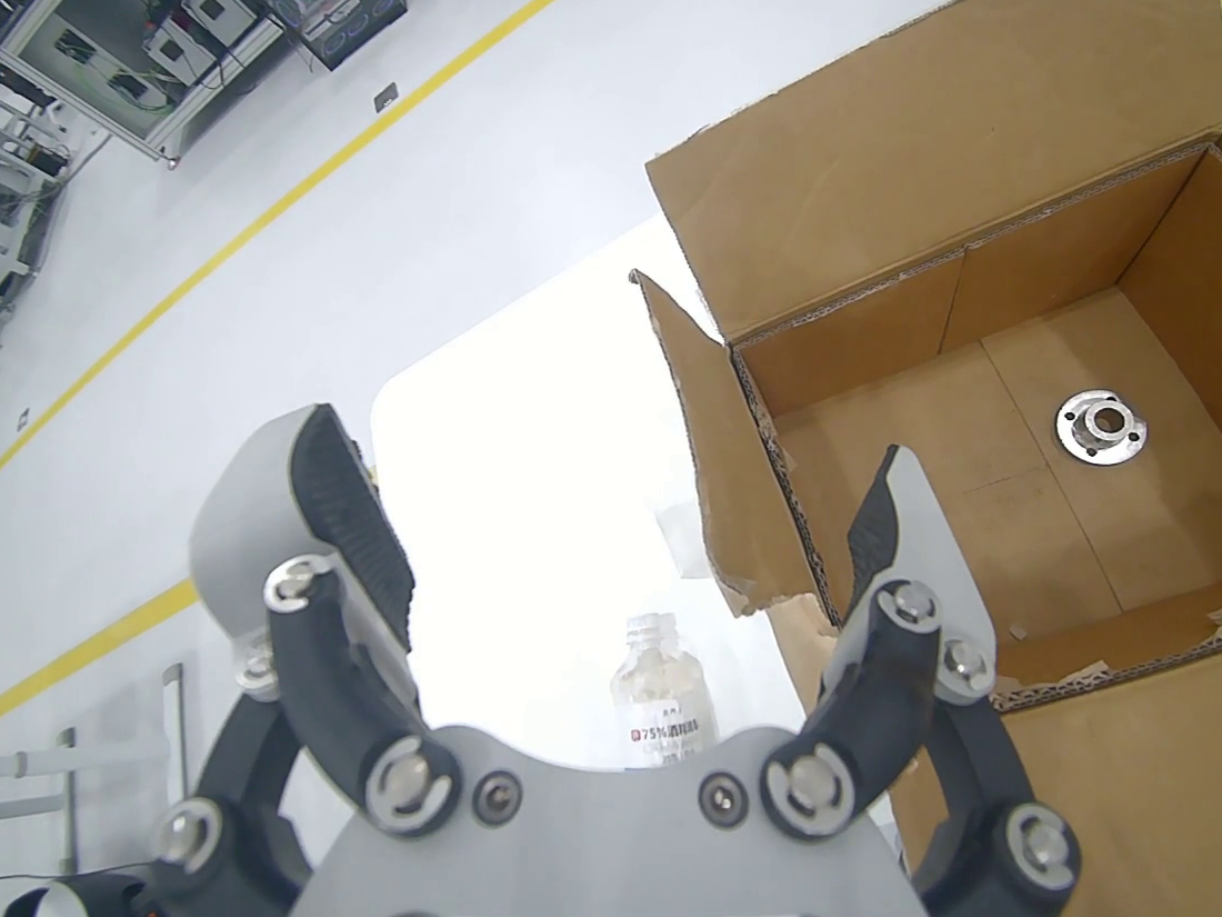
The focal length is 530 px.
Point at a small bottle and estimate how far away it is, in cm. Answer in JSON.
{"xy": [665, 723], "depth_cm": 43.4}
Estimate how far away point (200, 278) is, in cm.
228.9
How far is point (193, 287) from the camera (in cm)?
228.8
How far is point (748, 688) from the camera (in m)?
0.423
